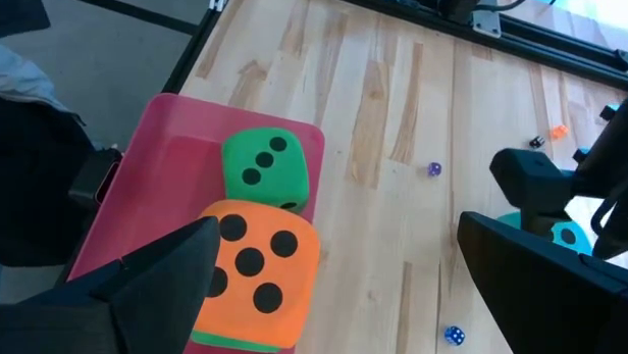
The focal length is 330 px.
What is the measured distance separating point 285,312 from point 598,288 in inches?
6.17

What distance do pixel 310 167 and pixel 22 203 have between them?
0.45 meters

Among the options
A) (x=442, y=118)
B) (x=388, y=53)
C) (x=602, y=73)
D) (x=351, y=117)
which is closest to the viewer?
(x=351, y=117)

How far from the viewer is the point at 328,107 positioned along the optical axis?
0.46 meters

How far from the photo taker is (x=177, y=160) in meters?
0.38

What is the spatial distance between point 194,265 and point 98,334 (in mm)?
33

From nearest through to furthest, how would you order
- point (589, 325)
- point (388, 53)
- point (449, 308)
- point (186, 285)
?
point (589, 325) < point (186, 285) < point (449, 308) < point (388, 53)

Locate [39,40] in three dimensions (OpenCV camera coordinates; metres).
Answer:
(-1.110, -0.552, 1.337)

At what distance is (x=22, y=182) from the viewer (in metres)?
0.48

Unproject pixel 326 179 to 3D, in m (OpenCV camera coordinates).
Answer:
(0.016, 0.002, 0.409)

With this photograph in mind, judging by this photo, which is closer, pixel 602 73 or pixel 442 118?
pixel 442 118

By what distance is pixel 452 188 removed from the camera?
43.6 centimetres

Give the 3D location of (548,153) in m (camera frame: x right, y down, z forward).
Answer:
(0.353, -0.035, 0.494)

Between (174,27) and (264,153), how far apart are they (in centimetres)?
146.9

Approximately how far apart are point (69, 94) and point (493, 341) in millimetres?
1523

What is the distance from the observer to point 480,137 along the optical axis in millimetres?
482

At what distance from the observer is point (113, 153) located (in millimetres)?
316

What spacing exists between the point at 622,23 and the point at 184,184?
893mm

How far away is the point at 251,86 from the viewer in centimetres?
44.8

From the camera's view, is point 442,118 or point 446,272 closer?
point 446,272

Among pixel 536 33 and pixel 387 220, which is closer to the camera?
pixel 387 220

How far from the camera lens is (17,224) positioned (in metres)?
0.50

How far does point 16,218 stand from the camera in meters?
0.49
